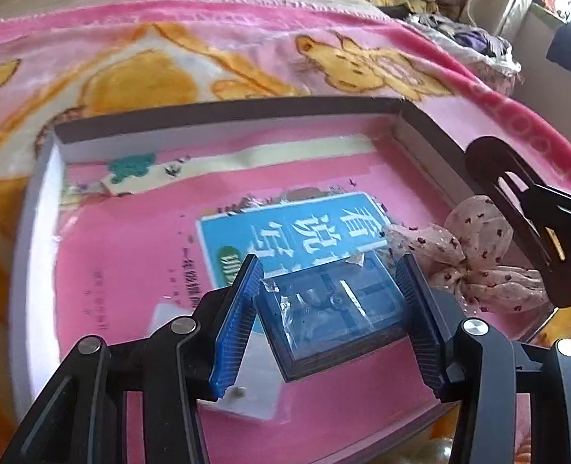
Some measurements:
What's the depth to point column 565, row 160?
0.318 meters.

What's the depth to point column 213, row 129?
0.234 meters.

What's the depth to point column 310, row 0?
0.643 meters.

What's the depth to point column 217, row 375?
0.074 meters.

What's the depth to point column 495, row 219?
0.179 meters.

